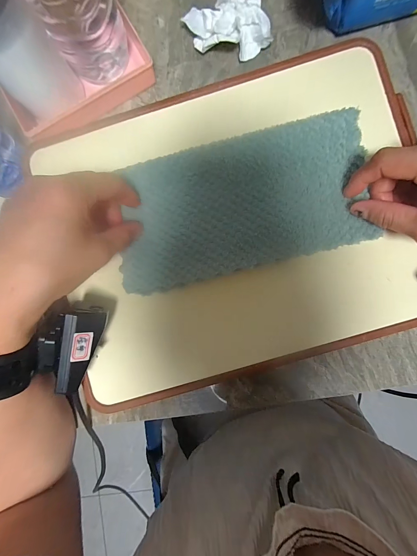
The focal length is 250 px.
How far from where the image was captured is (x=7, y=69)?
197 millimetres

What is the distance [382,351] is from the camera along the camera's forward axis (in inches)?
9.44

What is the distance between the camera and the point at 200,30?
0.792 ft

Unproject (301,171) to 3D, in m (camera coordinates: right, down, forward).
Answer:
(0.081, -0.093, 0.219)

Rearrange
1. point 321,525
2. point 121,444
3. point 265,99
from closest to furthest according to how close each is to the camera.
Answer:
point 321,525
point 265,99
point 121,444

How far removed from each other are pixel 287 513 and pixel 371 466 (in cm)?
10.1

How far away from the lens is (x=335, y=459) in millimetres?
257

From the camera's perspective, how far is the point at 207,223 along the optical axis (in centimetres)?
22.4

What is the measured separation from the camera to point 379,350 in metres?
0.240

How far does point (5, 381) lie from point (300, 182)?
26.7 cm

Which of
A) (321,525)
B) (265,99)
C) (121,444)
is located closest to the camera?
(321,525)

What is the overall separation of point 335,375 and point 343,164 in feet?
0.638

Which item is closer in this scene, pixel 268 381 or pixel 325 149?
pixel 325 149

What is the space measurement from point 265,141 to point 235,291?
13.5cm

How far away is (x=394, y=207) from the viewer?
19.0cm

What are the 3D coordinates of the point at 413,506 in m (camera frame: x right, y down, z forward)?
(0.160, 0.178, 0.196)

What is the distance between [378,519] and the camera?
0.198 meters

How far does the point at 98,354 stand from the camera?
23.5cm

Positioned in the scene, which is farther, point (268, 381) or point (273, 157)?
point (268, 381)

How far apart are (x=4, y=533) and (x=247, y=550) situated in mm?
183

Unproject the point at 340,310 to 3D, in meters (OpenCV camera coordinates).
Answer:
(0.119, 0.029, 0.226)

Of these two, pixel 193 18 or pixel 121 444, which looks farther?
pixel 121 444

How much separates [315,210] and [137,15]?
0.271 metres
